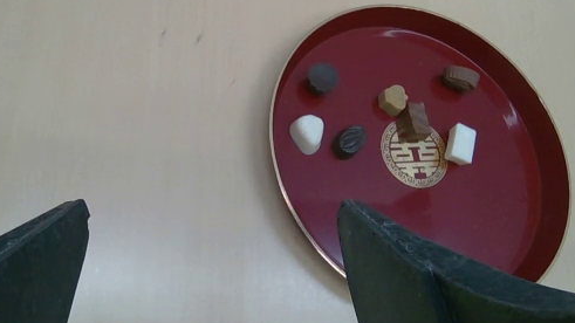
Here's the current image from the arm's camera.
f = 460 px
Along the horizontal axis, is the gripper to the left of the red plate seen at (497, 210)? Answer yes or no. yes
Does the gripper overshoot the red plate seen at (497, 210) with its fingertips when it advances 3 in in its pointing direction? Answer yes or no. no
